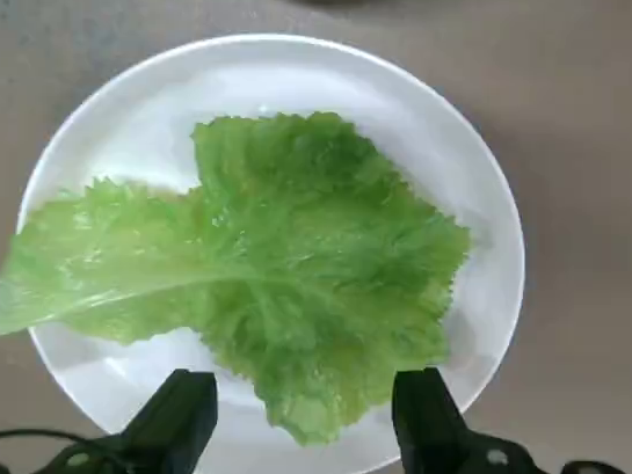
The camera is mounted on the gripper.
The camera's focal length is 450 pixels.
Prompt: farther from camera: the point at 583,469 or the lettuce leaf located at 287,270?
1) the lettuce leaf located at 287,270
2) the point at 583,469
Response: 1

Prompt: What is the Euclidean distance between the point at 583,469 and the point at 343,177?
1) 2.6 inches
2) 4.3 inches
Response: 2

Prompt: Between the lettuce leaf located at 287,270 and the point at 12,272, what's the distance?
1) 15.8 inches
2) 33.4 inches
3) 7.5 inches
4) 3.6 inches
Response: 4

